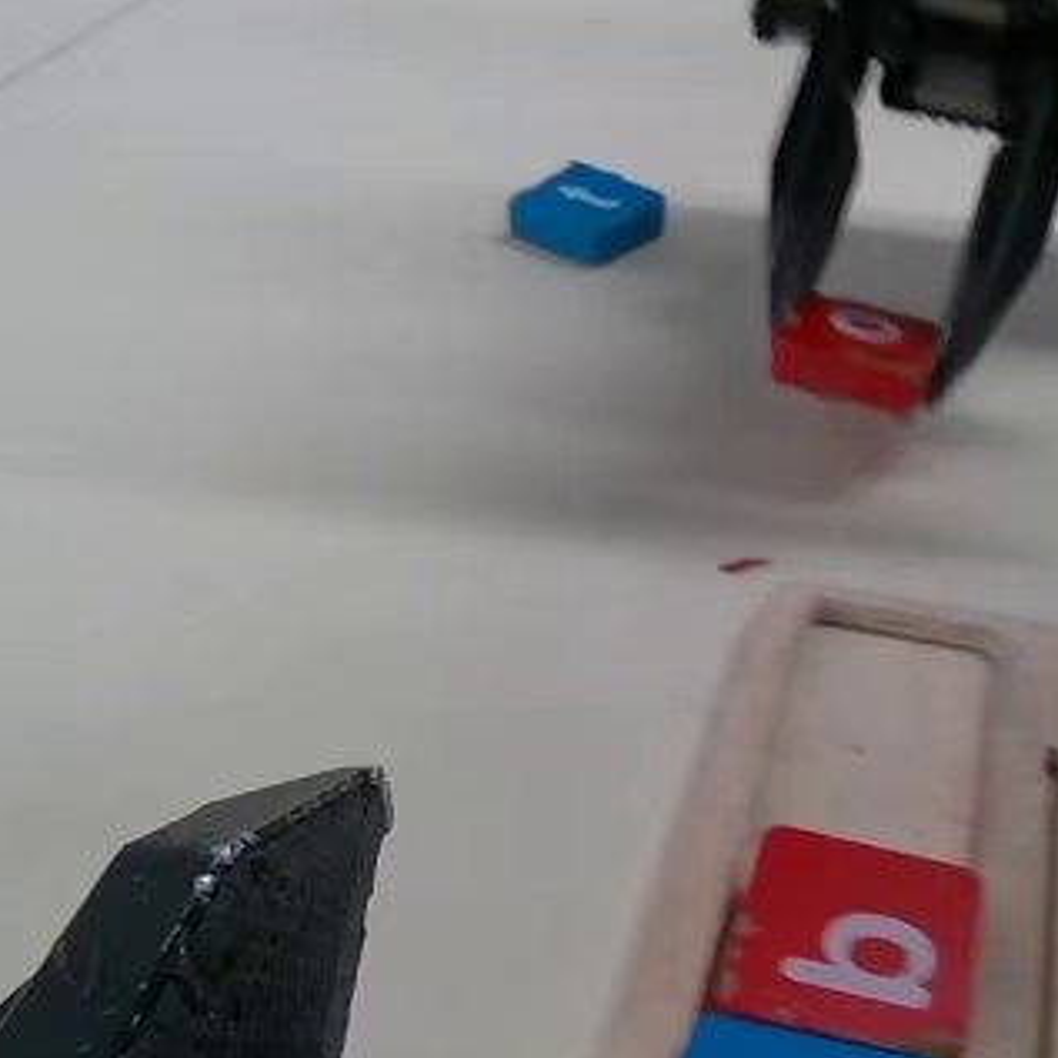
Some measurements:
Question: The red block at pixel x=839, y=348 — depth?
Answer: ~10.8 in.

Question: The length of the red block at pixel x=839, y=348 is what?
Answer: ~1.3 in.

